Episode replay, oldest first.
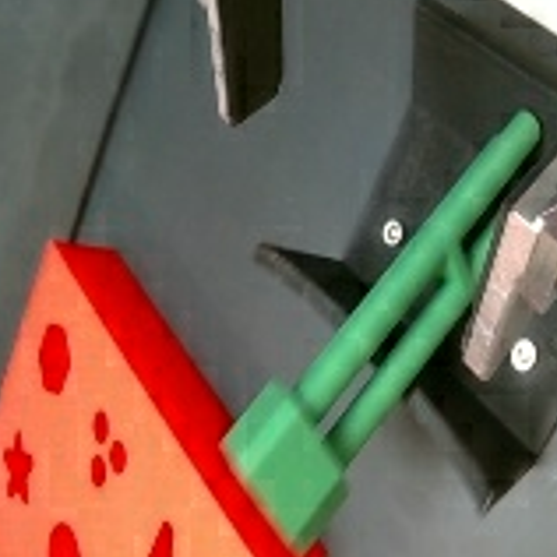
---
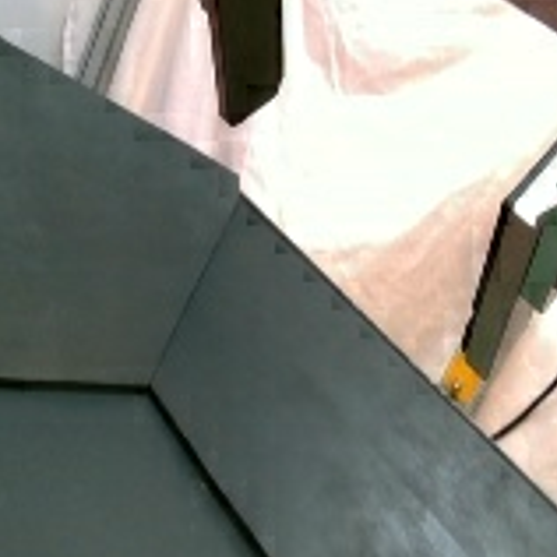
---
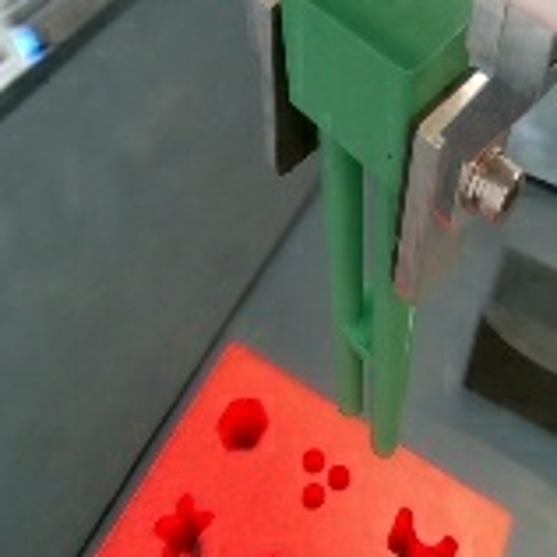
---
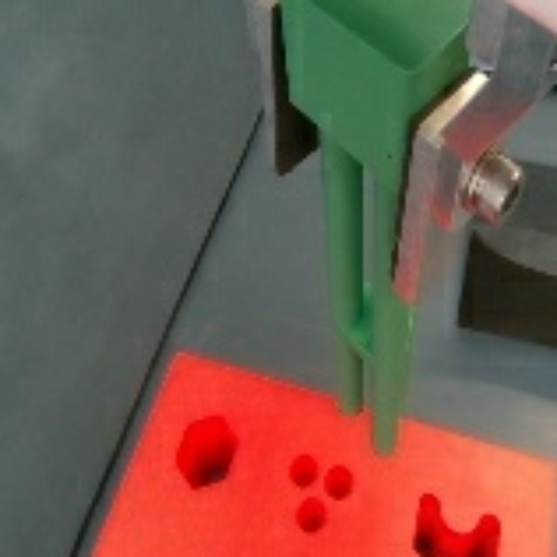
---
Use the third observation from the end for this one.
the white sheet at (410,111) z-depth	672 millimetres
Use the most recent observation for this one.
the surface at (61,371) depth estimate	365 millimetres
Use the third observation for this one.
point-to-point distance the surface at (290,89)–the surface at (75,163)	353 millimetres
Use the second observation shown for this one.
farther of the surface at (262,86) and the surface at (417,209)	the surface at (417,209)
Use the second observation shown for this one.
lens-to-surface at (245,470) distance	480 millimetres
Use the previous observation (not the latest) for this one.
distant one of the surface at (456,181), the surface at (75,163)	the surface at (75,163)
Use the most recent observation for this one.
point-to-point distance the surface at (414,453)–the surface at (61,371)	226 millimetres
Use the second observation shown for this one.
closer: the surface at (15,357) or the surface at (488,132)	the surface at (15,357)
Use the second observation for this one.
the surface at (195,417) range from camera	515 millimetres
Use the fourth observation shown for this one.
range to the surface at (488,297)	369 millimetres
